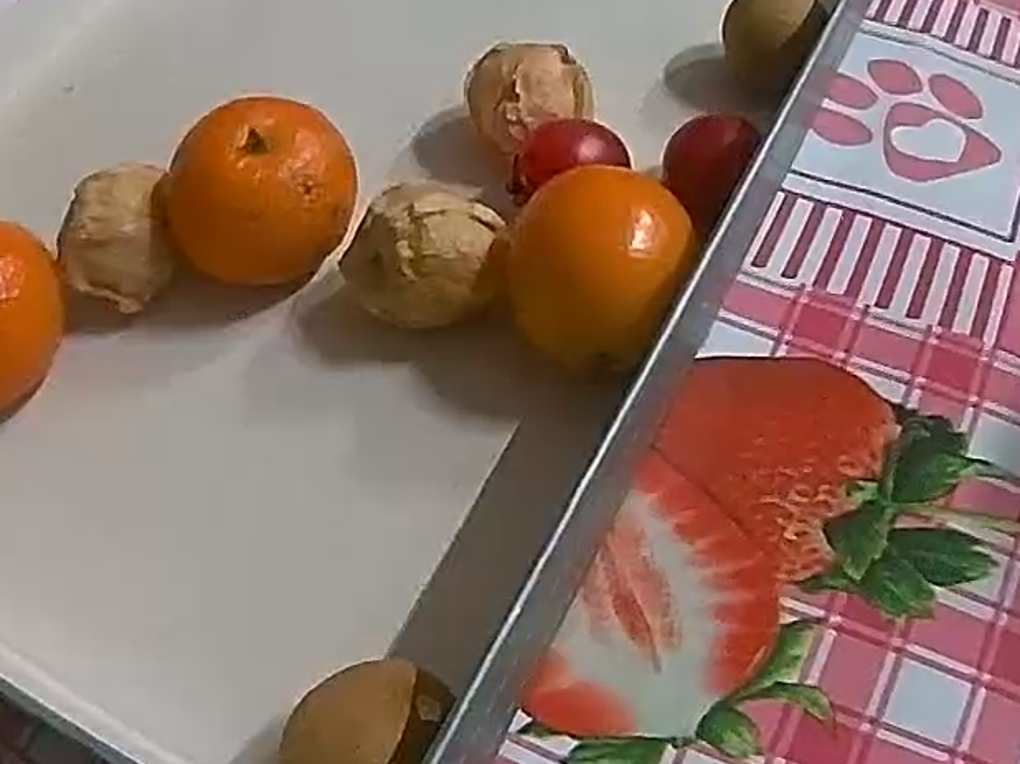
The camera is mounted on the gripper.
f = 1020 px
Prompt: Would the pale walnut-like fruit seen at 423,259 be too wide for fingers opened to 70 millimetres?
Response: no

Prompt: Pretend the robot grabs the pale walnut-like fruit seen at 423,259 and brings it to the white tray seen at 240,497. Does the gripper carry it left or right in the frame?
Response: left

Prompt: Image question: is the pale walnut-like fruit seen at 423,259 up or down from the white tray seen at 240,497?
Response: up

